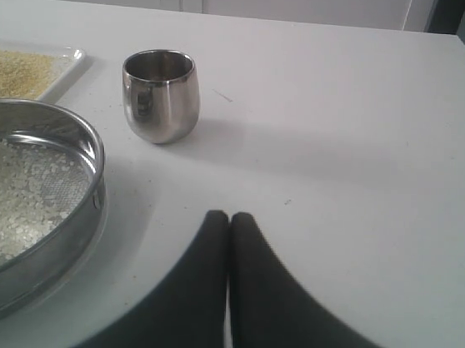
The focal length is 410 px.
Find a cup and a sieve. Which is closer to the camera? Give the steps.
Cup: at (162, 97), depth ≈ 38.3 cm
Sieve: at (73, 224), depth ≈ 28.8 cm
Depths: 28.8 < 38.3
Closer: sieve
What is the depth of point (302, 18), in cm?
113.8
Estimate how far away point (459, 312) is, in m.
0.288
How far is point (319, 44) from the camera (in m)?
0.657
